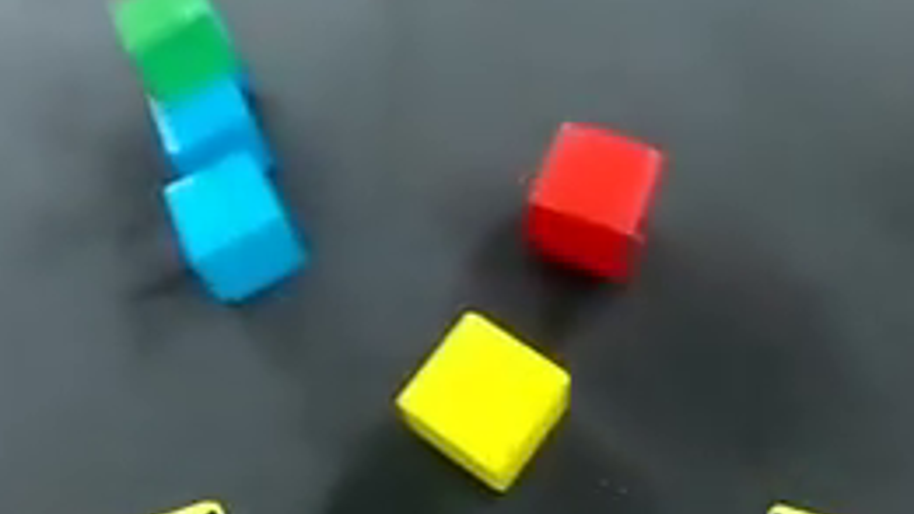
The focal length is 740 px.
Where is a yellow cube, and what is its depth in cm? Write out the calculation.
Position in the image: (485, 400)
Opposite edges: (427, 356), (540, 438)
Size in the image = √((540 - 427)² + (438 - 356)²) = 140 px
Physical size ≈ 3.5 cm
Depth = focal length × physical size / size in the image = 740 × 3.5 / 140 = 18.5 cm
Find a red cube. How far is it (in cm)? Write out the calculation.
Position in the image: (593, 183)
Opposite edges: (570, 263), (617, 135)
Size in the image = √((617 - 570)² + (263 - 135)²) = 136 px
Physical size ≈ 4.0 cm
Depth = focal length × physical size / size in the image = 740 × 4.0 / 136 = 21.8 cm
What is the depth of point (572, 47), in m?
0.27
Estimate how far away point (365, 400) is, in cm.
21.1
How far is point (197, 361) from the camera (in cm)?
22.0
